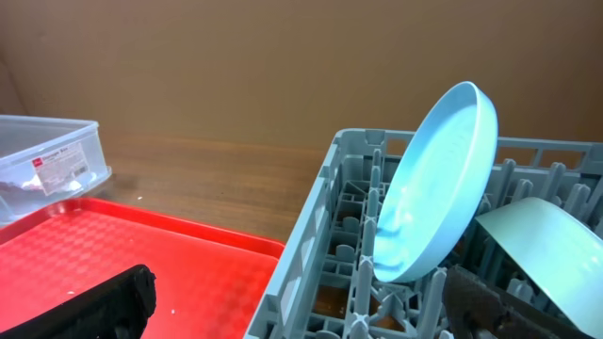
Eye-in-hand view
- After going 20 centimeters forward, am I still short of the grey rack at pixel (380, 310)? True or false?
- false
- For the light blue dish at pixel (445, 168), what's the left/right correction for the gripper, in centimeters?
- 13.9 centimeters to the right.
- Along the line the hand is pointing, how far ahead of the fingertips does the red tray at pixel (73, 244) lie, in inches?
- Something like 9.7 inches.
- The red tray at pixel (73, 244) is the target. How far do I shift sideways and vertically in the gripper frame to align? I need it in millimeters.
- The sideways and vertical offset from the gripper's axis to the red tray at pixel (73, 244) is 296 millimeters to the left and 183 millimeters down.
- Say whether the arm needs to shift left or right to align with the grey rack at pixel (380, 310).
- For the grey rack at pixel (380, 310), it's right.
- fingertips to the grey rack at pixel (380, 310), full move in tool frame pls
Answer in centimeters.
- It's 7.2 centimeters to the right, 15.7 centimeters down and 12.4 centimeters forward in the gripper's frame.
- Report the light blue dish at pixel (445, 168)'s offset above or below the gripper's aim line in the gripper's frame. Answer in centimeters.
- You'd move 4.9 centimeters down.
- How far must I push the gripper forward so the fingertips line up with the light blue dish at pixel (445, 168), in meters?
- 0.195 meters or so.
